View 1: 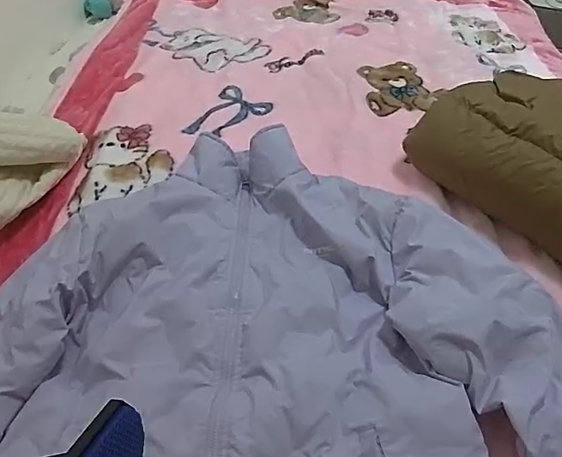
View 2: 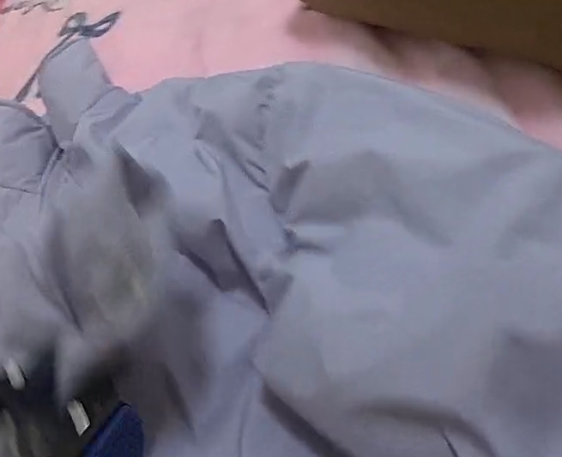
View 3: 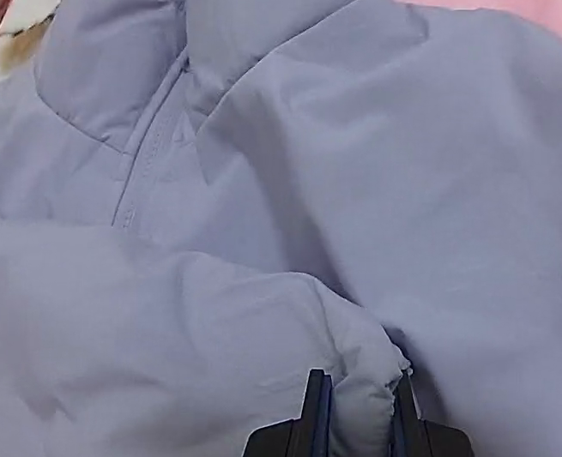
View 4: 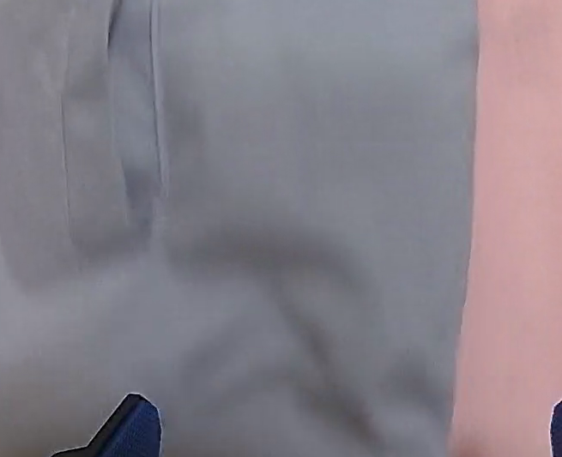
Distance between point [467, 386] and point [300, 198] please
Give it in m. Around 0.079 meters, point to point.
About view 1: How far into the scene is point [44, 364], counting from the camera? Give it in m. About 0.537 meters.
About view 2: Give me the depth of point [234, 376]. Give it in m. Approximately 0.276 meters.
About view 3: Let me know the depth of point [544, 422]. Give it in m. Around 0.105 meters.
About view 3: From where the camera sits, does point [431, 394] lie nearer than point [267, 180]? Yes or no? Yes
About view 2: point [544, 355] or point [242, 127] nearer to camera Point [544, 355] is closer.
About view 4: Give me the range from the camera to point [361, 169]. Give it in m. 0.136 meters.
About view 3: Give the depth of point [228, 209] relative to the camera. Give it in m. Estimated at 0.181 meters.
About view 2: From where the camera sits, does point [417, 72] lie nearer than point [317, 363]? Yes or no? No
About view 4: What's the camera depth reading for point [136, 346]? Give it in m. 0.135 meters or so.
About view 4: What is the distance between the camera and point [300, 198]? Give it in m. That's 0.134 meters.
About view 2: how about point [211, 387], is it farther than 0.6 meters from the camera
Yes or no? No
